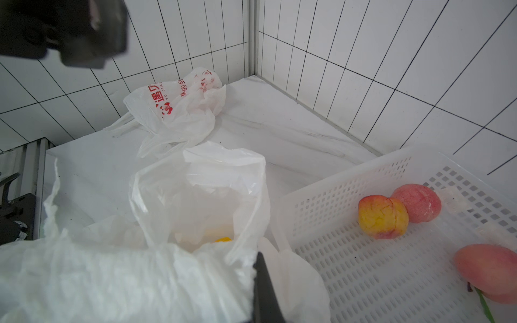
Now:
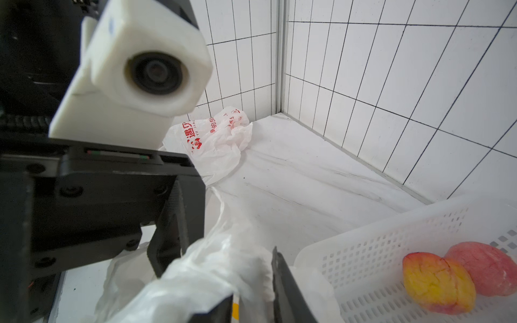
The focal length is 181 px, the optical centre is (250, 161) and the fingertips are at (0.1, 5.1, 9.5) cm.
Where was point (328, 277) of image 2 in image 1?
[299, 222]
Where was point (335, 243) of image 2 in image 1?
[304, 192]
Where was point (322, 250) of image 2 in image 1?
[293, 200]
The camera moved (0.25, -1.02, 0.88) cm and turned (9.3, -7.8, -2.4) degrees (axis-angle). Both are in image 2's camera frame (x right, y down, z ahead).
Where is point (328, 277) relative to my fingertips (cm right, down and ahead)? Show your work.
In image 1: (299, 222)
Lens distortion: small, but non-square pixels can throw off triangulation
Depth by eye ≈ 24.6 cm
Right of the camera ≈ 10.6 cm
Down from the camera ≈ 14.7 cm
Offset = (right, down, depth) - fingertips = (10.6, 14.7, 24.6) - (0.1, 5.1, 9.5) = (10.5, 9.6, 15.1) cm
Between the fingers? no
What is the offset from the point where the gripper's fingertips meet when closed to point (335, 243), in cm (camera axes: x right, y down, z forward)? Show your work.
In image 1: (304, 192)
Lens distortion: small, but non-square pixels can throw off triangulation
Depth by eye ≈ 23.6 cm
Right of the camera ≈ 11.1 cm
Down from the camera ≈ 10.0 cm
Offset = (right, down, depth) - fingertips = (11.1, 10.0, 23.6) - (0.1, 5.1, 9.5) = (11.0, 4.9, 14.1) cm
Between the fingers? no
